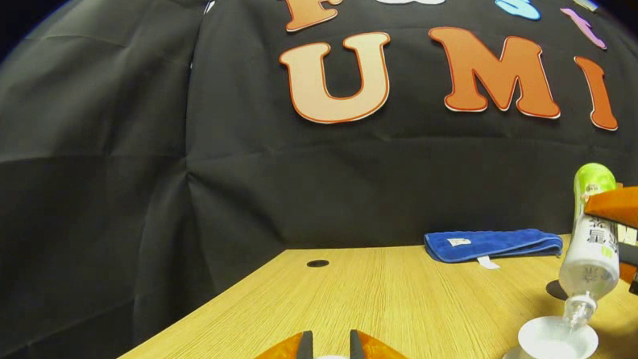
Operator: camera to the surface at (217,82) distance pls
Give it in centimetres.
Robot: I'd estimate 74.0 centimetres.
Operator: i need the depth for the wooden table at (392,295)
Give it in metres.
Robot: Its depth is about 0.395 metres.
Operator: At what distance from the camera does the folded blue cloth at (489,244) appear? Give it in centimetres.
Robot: The camera is 53.1 centimetres from the folded blue cloth at (489,244).
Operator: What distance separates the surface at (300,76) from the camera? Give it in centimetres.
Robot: It's roughly 72.4 centimetres from the lens.
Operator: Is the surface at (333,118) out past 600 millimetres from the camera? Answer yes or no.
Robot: Yes.
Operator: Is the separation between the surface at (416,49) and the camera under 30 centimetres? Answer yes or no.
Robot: No.
